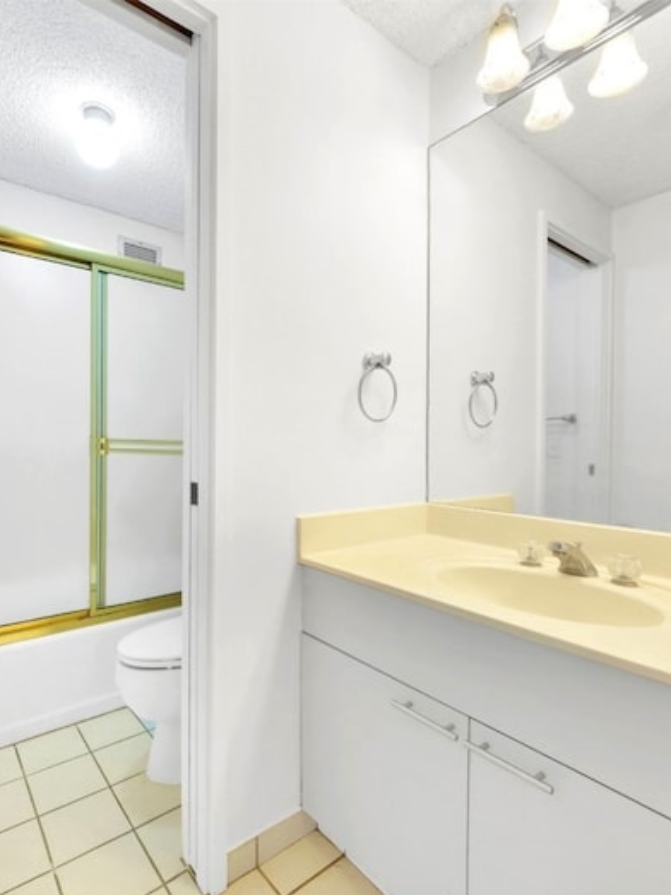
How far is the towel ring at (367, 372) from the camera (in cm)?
145.6
